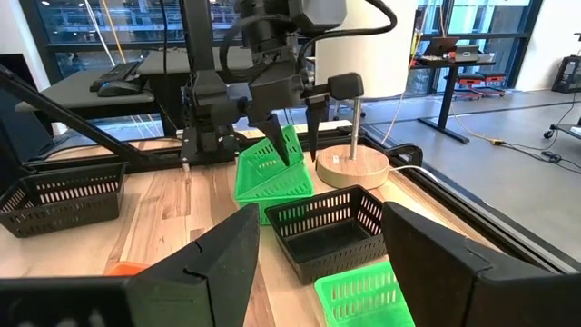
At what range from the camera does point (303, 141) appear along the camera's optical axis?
0.702m

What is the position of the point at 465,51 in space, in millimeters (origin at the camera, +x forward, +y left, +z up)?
(2617, -1504, 1003)

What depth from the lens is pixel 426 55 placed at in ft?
8.679

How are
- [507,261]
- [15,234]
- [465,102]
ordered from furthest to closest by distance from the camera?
[465,102] → [15,234] → [507,261]

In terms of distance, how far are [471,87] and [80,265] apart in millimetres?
4777

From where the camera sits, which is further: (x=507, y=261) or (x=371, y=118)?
(x=371, y=118)

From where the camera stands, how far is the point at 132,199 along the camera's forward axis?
501 mm

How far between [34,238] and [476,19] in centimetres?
484.6

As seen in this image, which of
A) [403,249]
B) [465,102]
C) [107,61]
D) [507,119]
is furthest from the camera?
[465,102]

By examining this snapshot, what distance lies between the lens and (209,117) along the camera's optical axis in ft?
1.940

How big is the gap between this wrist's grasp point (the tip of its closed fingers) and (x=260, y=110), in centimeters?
26.7

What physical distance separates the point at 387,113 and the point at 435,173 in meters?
1.387

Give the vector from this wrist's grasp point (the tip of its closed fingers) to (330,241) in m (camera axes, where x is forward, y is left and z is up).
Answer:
(0.310, -0.038, -0.091)

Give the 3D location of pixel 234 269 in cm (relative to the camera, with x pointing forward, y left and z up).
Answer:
(7.4, 1.6, -2.6)

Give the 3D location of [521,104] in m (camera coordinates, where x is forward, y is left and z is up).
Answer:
(3.851, -2.958, 0.772)

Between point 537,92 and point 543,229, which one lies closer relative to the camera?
point 543,229

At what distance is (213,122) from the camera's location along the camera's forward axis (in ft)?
1.956

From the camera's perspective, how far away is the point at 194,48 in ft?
1.762

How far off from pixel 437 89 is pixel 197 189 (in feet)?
13.569

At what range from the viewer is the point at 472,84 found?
408.9 cm

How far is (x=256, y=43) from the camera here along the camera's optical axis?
0.360m

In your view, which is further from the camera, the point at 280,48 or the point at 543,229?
the point at 543,229

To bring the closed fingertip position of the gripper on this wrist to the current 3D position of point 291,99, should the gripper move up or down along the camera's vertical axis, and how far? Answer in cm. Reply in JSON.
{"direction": "up", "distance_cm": 9.3}

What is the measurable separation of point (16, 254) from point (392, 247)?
0.500m

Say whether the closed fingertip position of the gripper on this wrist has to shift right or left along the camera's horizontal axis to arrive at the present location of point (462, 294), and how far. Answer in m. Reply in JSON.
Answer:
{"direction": "right", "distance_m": 0.025}

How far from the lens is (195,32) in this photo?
1.728 feet

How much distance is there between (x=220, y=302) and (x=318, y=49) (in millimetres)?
458
